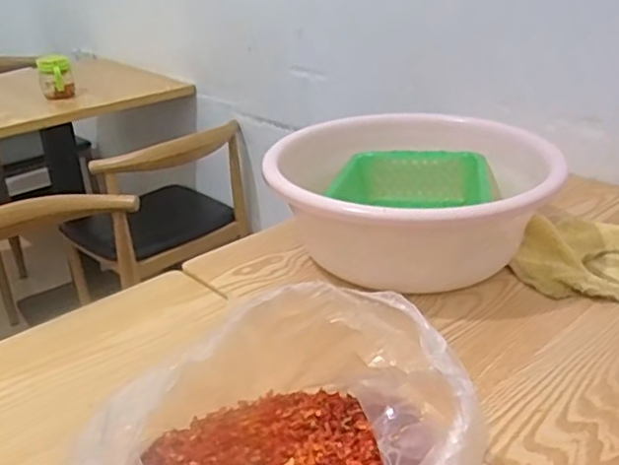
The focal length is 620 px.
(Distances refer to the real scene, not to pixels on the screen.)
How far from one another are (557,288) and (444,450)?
381mm

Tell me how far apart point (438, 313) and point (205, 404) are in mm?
295

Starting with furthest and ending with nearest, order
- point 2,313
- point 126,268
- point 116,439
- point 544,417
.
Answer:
point 2,313
point 126,268
point 544,417
point 116,439

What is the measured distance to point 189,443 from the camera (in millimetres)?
437

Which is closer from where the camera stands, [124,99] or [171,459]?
[171,459]

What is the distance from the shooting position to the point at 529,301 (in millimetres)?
676

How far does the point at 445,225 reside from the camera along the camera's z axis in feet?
2.159

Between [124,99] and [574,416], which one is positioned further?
[124,99]

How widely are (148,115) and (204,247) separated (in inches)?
36.02

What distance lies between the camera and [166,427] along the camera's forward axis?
1.464 feet

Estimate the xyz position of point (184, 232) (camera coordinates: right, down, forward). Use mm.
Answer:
(-500, -2, 2483)

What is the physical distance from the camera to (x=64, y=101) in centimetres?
169.3

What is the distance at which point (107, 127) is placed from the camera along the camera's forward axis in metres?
2.473

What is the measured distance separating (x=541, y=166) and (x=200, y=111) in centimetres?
132.5

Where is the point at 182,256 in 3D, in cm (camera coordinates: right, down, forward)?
(-33.5, 6.4, 163.9)

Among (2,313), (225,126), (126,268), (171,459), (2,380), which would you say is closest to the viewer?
(171,459)

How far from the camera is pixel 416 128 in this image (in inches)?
34.97

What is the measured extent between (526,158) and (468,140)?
0.098 metres

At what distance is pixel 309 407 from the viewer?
468 millimetres

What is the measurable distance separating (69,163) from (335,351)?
1.706m

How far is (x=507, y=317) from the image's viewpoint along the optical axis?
65.2 cm

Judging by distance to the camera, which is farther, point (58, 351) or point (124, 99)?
point (124, 99)

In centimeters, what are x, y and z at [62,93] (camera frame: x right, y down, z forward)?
(-67.3, -38.0, 168.8)
